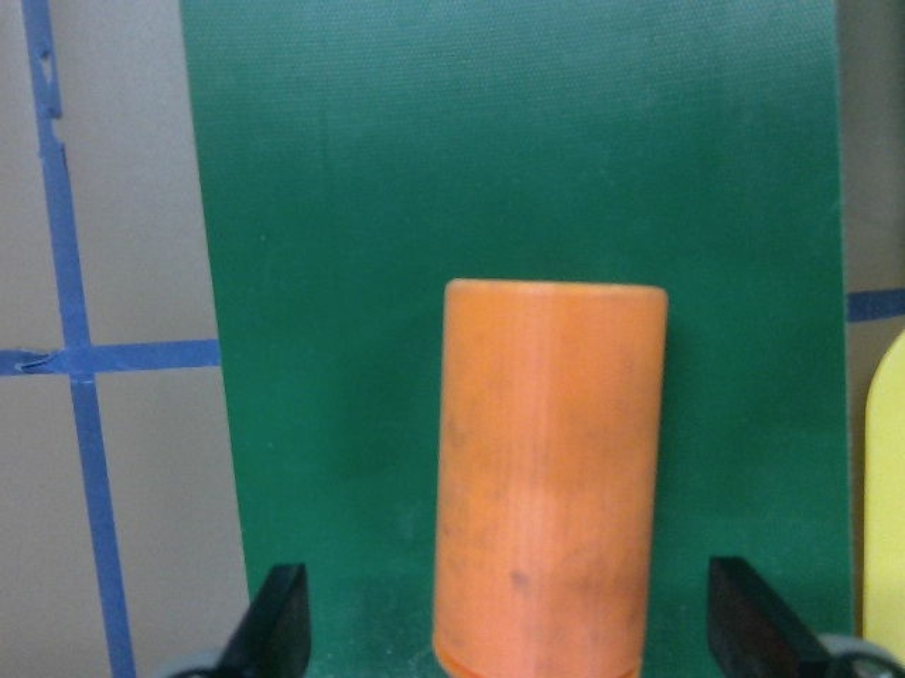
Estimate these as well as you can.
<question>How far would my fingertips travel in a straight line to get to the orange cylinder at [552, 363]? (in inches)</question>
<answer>My estimate: 2.5 in.</answer>
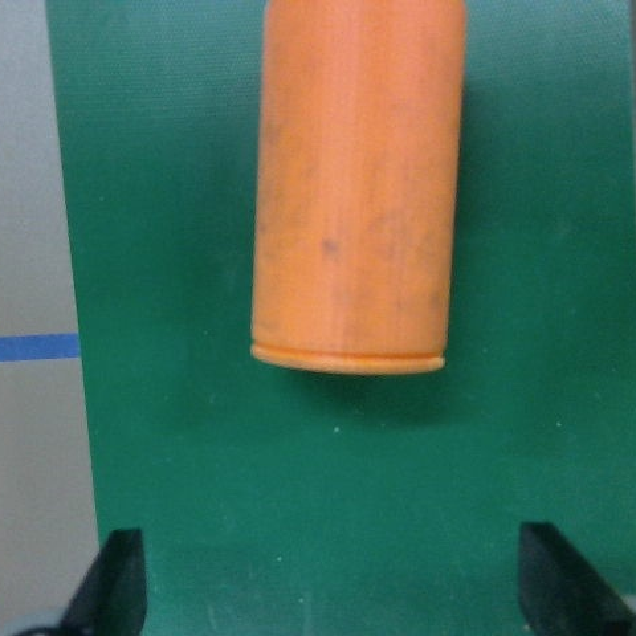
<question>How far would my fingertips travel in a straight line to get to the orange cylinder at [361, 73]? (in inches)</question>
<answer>My estimate: 4.5 in.</answer>
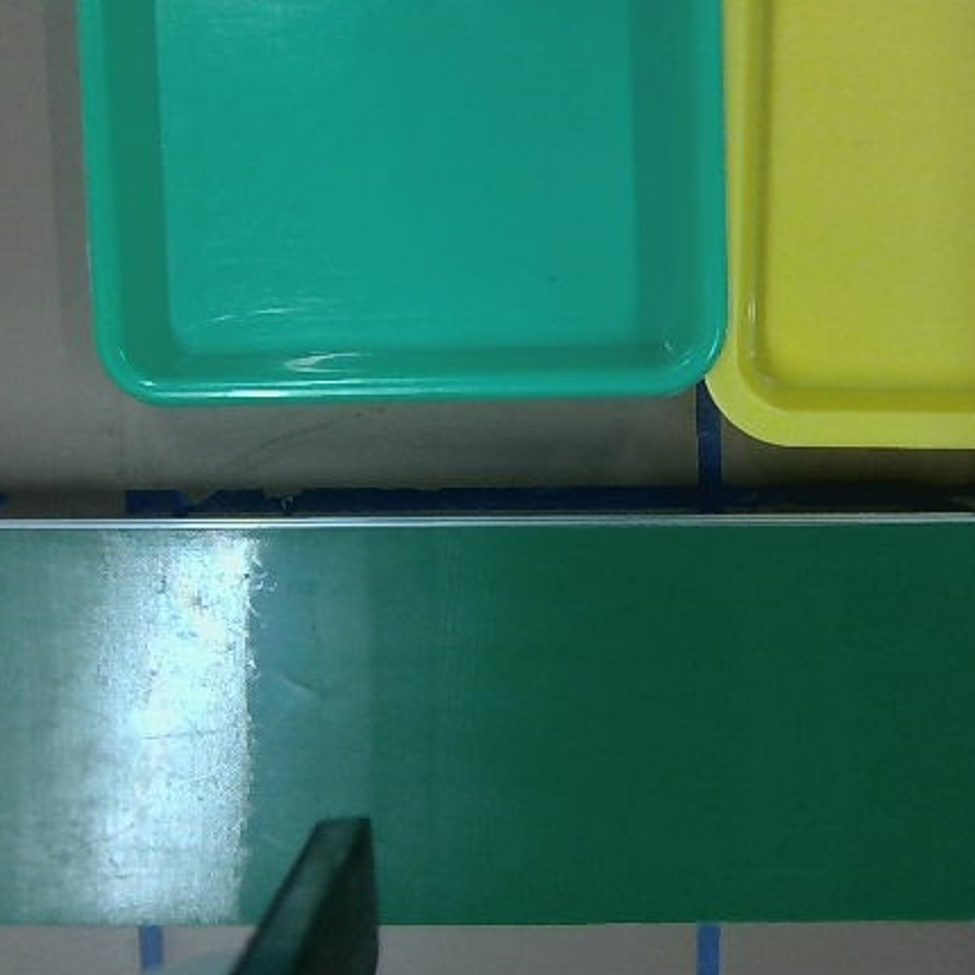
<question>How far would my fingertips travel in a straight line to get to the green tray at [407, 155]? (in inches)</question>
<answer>My estimate: 13.3 in.</answer>
